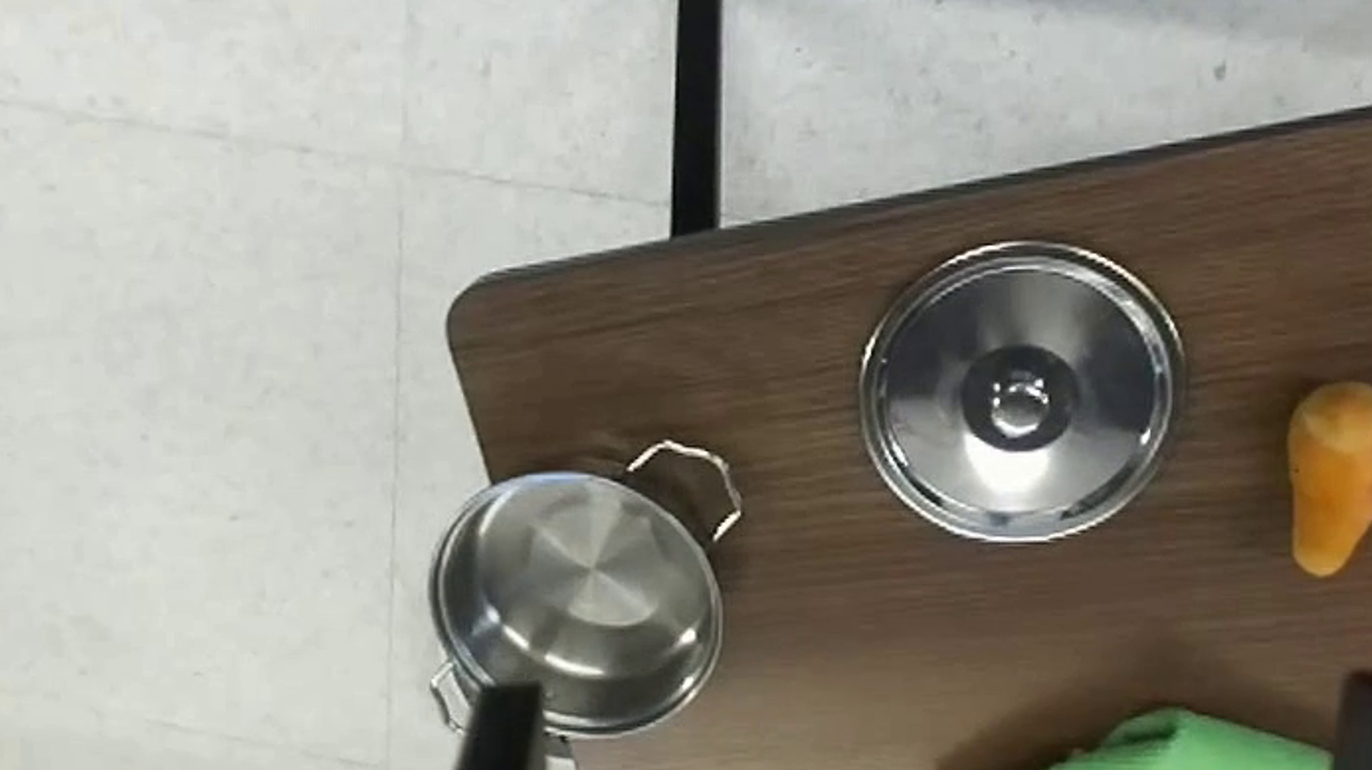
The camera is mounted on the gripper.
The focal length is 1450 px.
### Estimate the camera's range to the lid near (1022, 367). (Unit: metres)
Depth: 0.447 metres.

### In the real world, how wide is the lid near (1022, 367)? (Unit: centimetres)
I'd say 9.8 centimetres.

